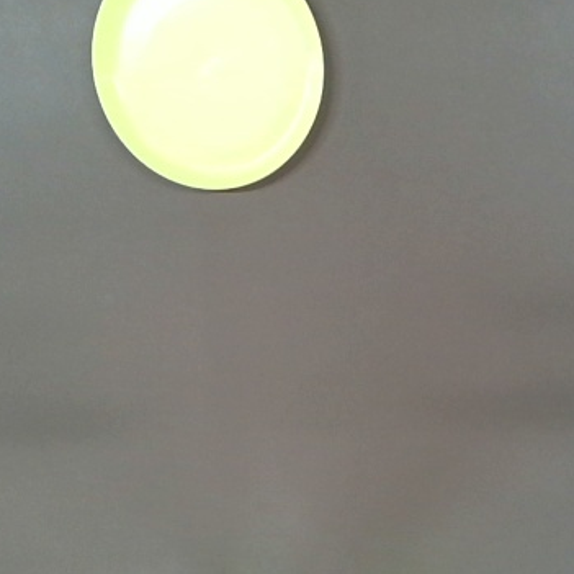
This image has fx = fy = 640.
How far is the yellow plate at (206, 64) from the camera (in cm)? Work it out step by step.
Physical size ≈ 18.5 cm
Edges: (95, 84), (322, 84)
Size in pixels = 322 - 95 = 227 px
Depth = focal length × physical size / size in pixels = 640 × 18.5 / 227 = 52.2 cm
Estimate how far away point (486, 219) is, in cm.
56.0
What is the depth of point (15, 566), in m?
0.71
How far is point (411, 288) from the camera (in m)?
0.58
